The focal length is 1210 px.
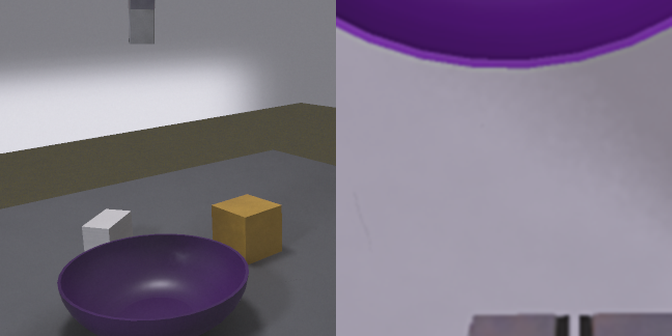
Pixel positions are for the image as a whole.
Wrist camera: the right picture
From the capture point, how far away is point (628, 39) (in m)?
0.36

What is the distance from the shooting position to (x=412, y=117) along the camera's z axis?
447 millimetres

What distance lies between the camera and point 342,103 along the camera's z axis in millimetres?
446

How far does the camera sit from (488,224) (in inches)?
18.73

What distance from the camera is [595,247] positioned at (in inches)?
18.90

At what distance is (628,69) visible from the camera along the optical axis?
0.43m
